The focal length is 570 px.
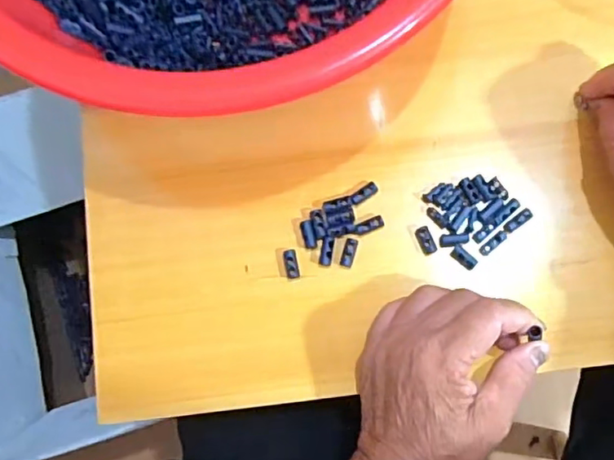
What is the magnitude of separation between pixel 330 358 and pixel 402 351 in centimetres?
6.7

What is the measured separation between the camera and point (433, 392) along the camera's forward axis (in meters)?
0.289

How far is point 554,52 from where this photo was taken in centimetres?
38.5

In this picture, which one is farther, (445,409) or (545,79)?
(545,79)

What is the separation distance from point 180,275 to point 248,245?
0.048m

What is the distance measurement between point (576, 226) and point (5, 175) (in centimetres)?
63.2

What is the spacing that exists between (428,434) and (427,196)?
0.154 meters

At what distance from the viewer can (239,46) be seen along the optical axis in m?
0.395

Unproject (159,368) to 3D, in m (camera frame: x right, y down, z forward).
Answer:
(-0.094, 0.090, 0.371)

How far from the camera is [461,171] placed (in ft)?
1.212

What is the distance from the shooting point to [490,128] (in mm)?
376

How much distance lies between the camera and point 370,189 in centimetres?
37.5

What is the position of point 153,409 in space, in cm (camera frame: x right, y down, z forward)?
(-9.7, 11.6, 36.9)

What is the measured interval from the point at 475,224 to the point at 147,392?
23.9cm

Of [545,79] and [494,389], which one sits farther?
[545,79]

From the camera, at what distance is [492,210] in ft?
1.185

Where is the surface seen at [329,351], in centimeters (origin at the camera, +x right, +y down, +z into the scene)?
(1.5, 7.9, 35.9)

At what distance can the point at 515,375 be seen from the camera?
298 millimetres

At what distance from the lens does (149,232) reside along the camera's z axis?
1.287ft

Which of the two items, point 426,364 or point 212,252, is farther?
point 212,252

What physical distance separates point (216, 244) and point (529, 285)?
0.680 feet
